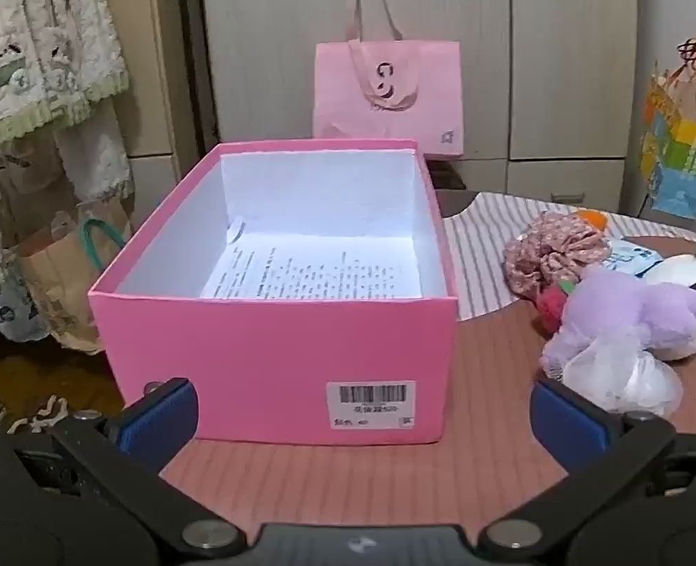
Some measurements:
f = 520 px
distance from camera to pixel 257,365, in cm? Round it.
28 centimetres
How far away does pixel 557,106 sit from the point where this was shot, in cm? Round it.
114 centimetres
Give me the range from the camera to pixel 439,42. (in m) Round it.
1.00 metres
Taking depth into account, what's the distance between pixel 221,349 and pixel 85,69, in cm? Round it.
107 centimetres
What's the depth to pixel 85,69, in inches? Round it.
40 inches
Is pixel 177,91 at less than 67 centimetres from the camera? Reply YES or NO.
NO
